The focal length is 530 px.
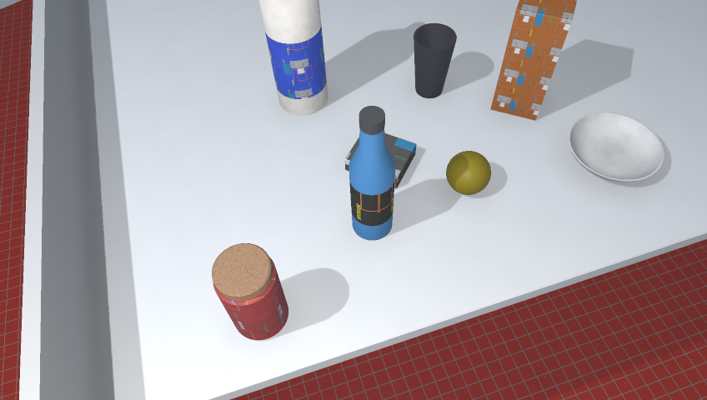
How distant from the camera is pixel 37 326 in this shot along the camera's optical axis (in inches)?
22.77

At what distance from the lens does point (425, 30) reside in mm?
882

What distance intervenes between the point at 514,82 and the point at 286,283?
1.581 ft

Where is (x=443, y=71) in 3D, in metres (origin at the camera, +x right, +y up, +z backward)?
(0.150, 0.215, -0.885)

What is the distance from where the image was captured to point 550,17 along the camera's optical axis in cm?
74.3

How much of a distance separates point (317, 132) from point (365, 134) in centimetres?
29.9

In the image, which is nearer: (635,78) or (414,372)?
(635,78)

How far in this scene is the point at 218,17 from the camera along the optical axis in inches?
42.90

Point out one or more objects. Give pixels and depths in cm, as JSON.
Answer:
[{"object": "bottle", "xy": [372, 177], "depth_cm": 65.6}, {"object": "jar", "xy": [250, 291], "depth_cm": 58.5}, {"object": "box", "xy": [532, 55], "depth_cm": 80.2}, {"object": "cup", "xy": [433, 60], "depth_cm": 85.7}]

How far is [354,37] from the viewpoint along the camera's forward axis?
3.413ft

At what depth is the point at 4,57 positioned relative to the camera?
2401 mm

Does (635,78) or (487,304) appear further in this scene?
(635,78)

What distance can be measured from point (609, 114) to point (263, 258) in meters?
0.617

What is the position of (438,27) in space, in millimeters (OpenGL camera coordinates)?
(142, 286, -879)

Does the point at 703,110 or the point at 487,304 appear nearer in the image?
the point at 487,304

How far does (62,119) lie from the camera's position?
83.6 centimetres

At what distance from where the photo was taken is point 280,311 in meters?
0.664

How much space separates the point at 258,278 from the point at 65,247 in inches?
11.81
